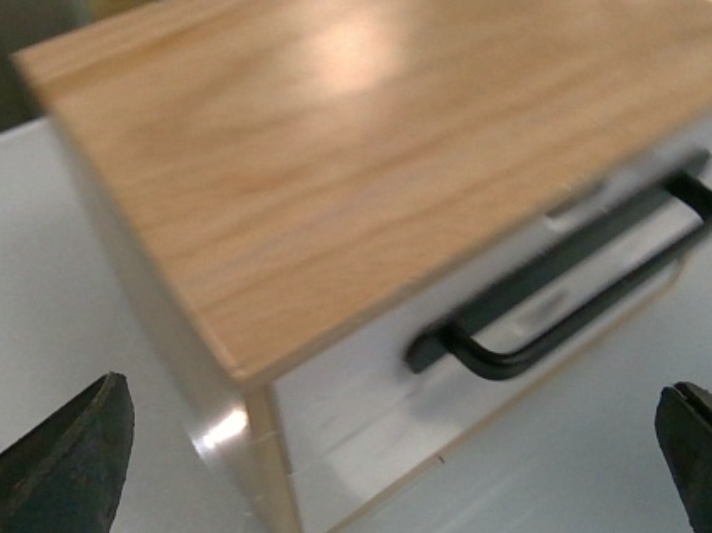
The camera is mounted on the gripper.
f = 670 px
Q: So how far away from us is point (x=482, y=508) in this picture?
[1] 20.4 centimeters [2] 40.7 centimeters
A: 2
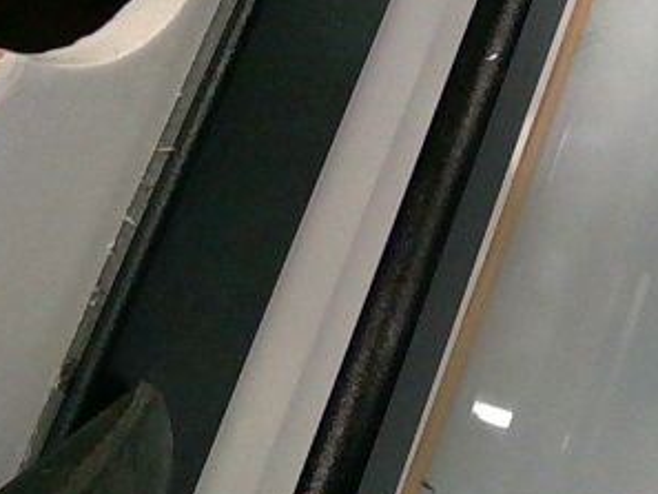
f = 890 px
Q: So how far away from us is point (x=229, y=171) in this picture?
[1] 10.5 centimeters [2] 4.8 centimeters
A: 1
